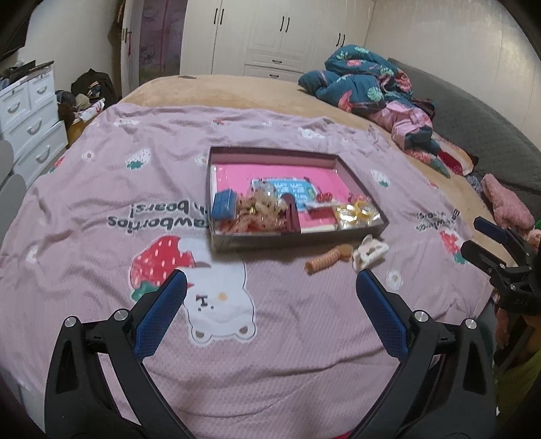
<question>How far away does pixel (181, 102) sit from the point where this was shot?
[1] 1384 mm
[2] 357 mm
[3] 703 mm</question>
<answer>[3]</answer>
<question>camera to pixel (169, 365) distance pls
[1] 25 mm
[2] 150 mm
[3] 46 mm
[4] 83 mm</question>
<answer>[2]</answer>
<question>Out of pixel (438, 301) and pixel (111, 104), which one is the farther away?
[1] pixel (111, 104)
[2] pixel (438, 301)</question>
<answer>[1]</answer>
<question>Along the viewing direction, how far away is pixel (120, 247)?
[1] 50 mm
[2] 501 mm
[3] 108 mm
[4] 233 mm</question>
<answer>[4]</answer>
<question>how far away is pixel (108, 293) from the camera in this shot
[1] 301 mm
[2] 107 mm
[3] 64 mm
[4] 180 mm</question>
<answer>[4]</answer>
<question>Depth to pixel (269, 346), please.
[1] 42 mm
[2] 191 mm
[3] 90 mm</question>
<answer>[2]</answer>
